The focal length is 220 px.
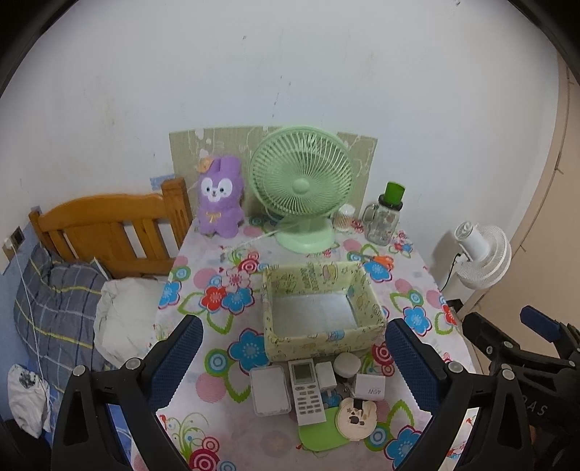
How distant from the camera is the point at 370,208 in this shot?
23.74 inches

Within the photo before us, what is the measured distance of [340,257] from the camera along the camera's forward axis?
1.928 feet

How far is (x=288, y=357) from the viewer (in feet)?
1.152

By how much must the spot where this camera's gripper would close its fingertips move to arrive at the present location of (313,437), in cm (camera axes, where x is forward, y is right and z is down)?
(13.2, 3.3, 25.6)

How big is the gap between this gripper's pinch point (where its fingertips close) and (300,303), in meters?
0.334

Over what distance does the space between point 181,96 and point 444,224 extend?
105.3 centimetres

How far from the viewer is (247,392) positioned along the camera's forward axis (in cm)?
32.1

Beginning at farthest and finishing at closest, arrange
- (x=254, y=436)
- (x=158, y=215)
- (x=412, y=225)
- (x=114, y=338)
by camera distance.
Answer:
(x=412, y=225)
(x=158, y=215)
(x=114, y=338)
(x=254, y=436)

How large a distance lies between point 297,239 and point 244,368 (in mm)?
361

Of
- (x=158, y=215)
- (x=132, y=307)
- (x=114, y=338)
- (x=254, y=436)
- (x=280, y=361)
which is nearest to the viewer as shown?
(x=254, y=436)

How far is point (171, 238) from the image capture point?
2.364 feet

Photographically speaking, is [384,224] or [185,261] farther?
[384,224]

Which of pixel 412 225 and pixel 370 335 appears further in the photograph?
pixel 412 225

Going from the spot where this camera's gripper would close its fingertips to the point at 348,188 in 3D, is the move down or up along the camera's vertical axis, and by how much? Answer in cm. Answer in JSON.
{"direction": "up", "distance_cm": 16.9}

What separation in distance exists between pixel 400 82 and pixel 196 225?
29.51 inches

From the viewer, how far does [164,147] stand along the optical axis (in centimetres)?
51.3

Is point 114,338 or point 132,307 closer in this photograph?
point 114,338

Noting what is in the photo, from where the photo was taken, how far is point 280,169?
0.397m

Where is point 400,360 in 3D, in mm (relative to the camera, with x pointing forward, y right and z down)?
(87, 50, 50)

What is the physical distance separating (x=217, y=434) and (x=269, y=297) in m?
0.260

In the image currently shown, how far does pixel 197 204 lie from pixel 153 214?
15.5 centimetres

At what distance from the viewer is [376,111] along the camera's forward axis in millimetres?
497

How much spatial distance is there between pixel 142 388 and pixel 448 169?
90.8 centimetres

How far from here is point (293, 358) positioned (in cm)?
35.7

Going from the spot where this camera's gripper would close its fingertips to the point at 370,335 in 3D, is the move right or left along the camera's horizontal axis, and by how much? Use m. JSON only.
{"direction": "right", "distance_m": 0.129}

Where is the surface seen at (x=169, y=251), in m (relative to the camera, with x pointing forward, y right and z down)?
(0.764, -0.472, -0.006)

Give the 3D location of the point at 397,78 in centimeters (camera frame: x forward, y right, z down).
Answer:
(42.2, 29.1, -48.3)
